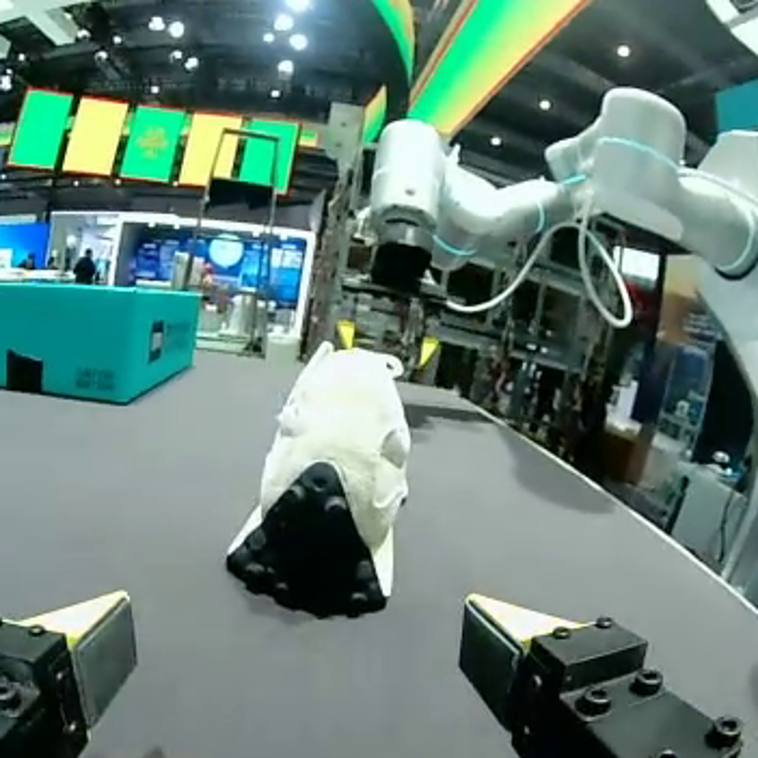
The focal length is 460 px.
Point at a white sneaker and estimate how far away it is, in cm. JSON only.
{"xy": [314, 547], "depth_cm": 21.8}
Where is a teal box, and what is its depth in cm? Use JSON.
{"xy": [68, 342], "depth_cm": 49.1}
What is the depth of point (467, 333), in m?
2.55
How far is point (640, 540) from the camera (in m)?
0.37
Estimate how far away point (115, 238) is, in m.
5.35
